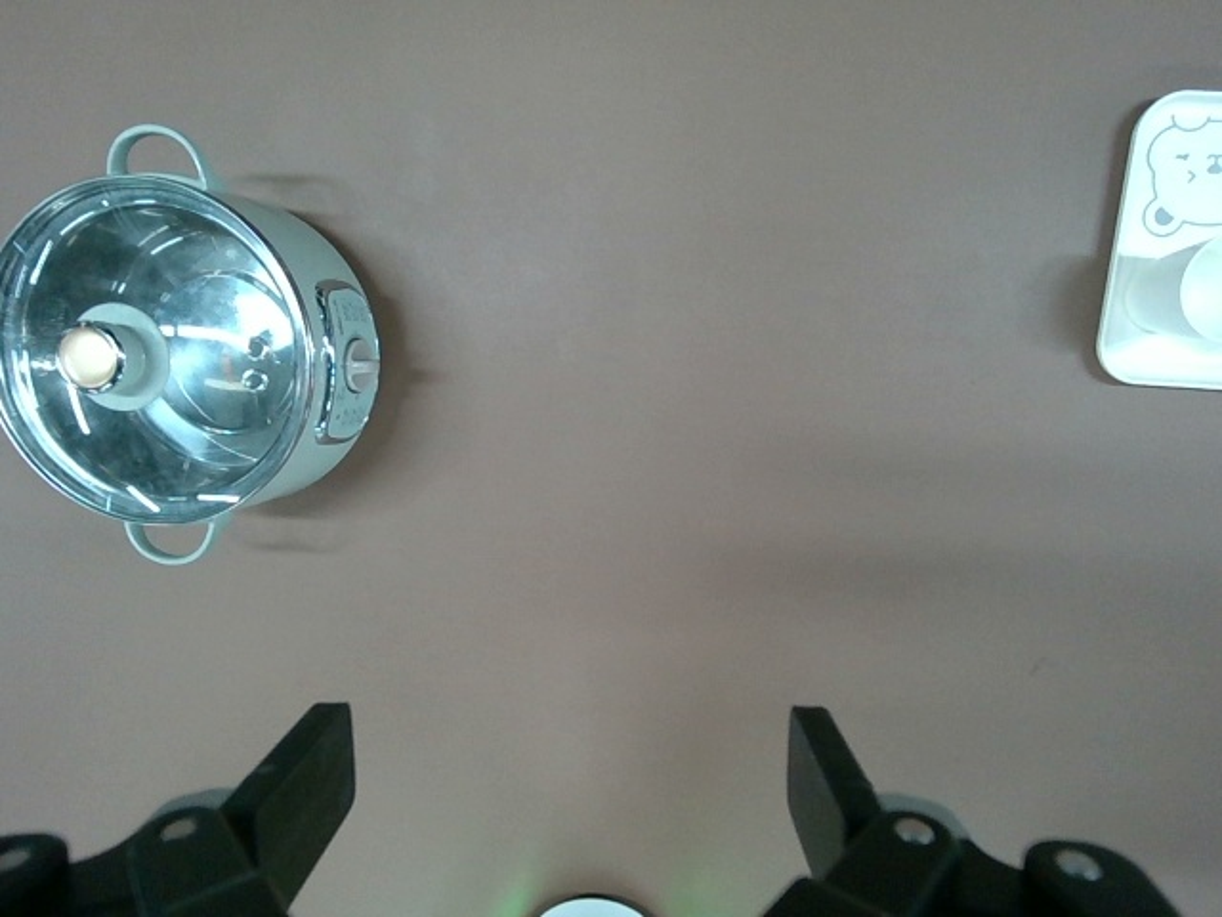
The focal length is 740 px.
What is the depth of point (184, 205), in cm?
49.5
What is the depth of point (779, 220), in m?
0.60
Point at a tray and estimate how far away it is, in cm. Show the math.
Position in the image: (1114, 354)
Endpoints: (1158, 100), (1158, 386)
Size in pixels = 386 - 100 = 286 px
Physical size ≈ 21.8 cm
Distance from the camera = focal length × physical size / size in pixels = 740 × 21.8 / 286 = 56.4 cm
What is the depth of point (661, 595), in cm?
65.3
